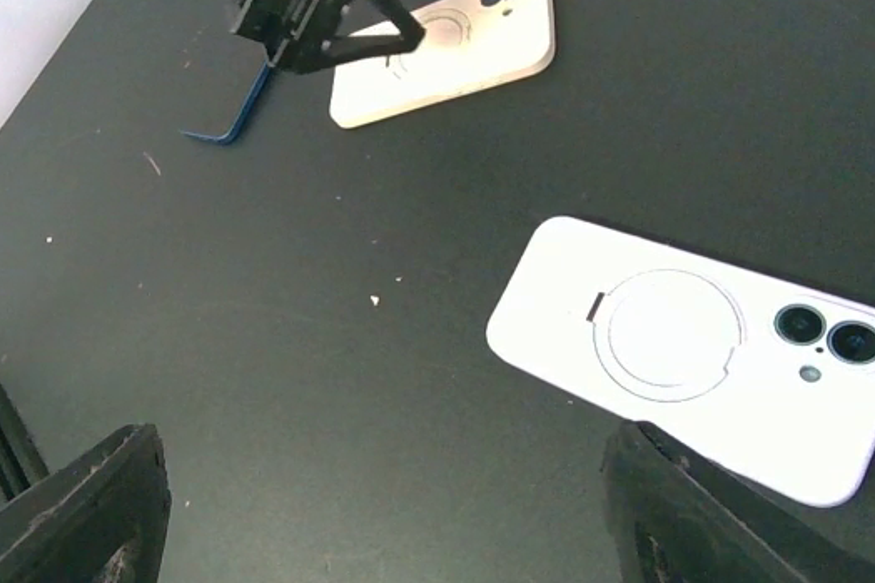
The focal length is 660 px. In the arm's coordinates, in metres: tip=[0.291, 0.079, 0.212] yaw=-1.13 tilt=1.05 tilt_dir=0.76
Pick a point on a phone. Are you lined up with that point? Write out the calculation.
Phone: pixel (772, 375)
Where the gripper would land if it went straight down: (643, 545)
Offset right in the picture ≈ 0.059 m
Offset up in the picture ≈ 0.055 m
Picture right, in the arm's axes = (cos(yaw), sin(yaw)) = (cos(-1.13), sin(-1.13)) = (0.427, -0.904)
Picture up, in the arm's axes = (-sin(yaw), cos(yaw)) = (0.904, 0.427)
Move = offset right × picture right + offset up × picture up = 0.059 × (0.427, -0.904) + 0.055 × (0.904, 0.427) = (0.075, -0.030) m
New position = tip + move = (0.291, 0.079) + (0.075, -0.030) = (0.366, 0.049) m
Length of the move = √(0.075² + (-0.030)²) = 0.081 m
Lined up (within 0.02 m)? 0.081 ≥ 0.02, so no
